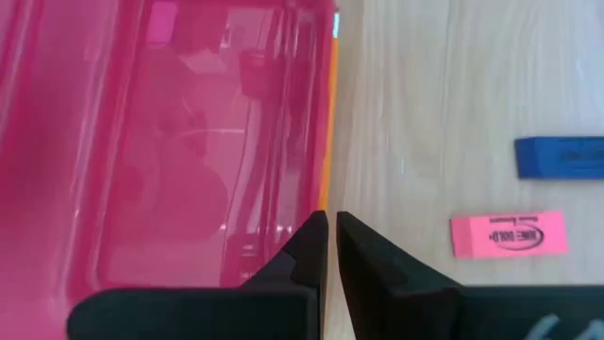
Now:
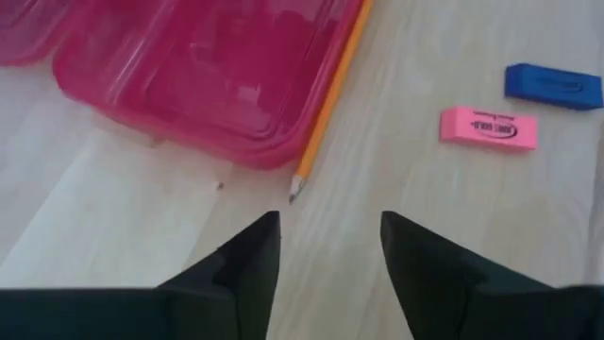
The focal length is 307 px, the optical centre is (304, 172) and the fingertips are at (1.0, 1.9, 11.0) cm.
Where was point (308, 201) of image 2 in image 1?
out of view
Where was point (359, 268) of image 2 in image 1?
out of view
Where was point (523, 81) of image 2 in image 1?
[538, 162]
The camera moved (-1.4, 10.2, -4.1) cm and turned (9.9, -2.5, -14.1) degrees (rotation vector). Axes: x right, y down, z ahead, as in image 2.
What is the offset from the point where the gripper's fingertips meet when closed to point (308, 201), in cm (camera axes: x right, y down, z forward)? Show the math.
Same point in image 1: out of view, so can't triangulate
Estimated depth ≈ 16.5 cm
Right of the camera = (x - centre x) * depth / focal length = (308 - 304) * 16.5 / 307 = 0.2 cm
Down from the camera = (y - centre y) * depth / focal length = (201 - 172) * 16.5 / 307 = 1.6 cm
From the fingertips = (right, down, depth) - fingertips = (0.2, 1.6, 16.5) - (1.0, 1.9, 11.0) = (-0.8, -0.3, 5.5) cm
Between the fingers? no
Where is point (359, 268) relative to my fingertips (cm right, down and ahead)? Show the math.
Same point in image 1: out of view, so can't triangulate
Estimated depth ≈ 15.3 cm
Right of the camera = (x - centre x) * depth / focal length = (359 - 304) * 15.3 / 307 = 2.7 cm
Down from the camera = (y - centre y) * depth / focal length = (268 - 172) * 15.3 / 307 = 4.8 cm
From the fingertips = (right, down, depth) - fingertips = (2.7, 4.8, 15.3) - (1.0, 1.9, 11.0) = (1.7, 2.9, 4.3) cm
Between the fingers? no
